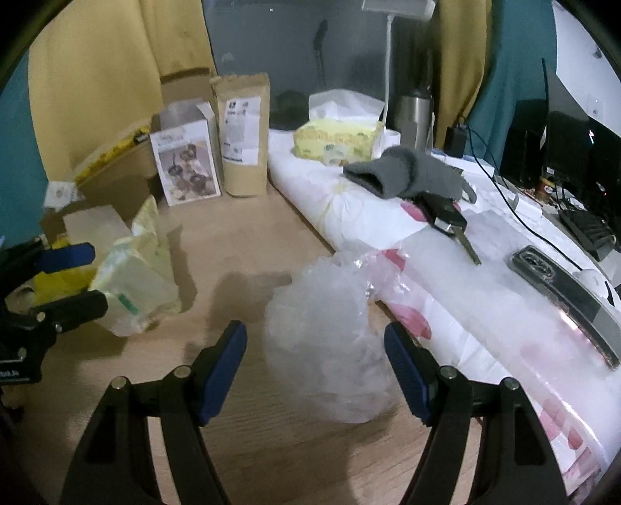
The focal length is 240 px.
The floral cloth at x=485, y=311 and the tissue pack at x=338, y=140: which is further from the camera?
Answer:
The tissue pack lies farther out.
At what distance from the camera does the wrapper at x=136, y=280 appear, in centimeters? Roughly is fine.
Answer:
Somewhere near 13 centimeters.
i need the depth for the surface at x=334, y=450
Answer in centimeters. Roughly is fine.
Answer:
Depth: 11 centimeters.
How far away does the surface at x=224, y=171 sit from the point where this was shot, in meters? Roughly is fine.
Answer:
It's about 0.33 meters away.
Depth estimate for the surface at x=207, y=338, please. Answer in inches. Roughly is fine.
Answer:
I'd estimate 6 inches.
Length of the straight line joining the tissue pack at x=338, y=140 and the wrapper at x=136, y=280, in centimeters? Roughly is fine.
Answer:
Roughly 30 centimeters.
